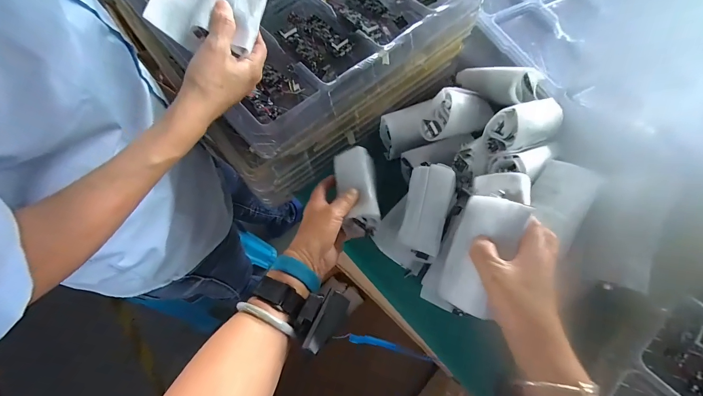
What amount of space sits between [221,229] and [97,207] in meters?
0.264

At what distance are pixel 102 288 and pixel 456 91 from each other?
1.793ft

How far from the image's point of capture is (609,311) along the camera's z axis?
0.350 metres

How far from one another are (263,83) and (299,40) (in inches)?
3.30

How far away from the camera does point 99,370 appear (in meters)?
1.228

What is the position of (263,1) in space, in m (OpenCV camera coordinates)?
(-0.092, -0.208, 0.339)

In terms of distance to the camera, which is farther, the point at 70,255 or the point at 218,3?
the point at 218,3

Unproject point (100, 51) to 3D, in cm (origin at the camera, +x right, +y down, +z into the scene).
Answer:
(-24.8, -14.5, 32.0)

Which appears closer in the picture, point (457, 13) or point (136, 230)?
point (136, 230)

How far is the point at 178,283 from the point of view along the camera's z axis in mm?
495

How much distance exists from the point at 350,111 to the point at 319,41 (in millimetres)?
107

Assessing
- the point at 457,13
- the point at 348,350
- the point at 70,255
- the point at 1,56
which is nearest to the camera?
the point at 1,56

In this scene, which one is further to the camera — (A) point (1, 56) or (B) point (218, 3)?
(B) point (218, 3)

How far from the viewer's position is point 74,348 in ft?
3.791

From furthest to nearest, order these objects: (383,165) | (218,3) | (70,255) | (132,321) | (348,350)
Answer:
(132,321), (348,350), (383,165), (218,3), (70,255)

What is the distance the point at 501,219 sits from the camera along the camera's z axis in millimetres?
320

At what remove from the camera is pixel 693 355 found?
1.032ft

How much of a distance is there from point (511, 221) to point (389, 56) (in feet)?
0.824

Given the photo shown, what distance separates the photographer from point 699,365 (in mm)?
312

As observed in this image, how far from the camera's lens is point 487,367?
14.13 inches

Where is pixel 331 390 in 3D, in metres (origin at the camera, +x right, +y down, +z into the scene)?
(-0.053, 0.539, 0.908)

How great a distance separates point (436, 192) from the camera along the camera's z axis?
405 mm

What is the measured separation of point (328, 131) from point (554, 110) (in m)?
0.316
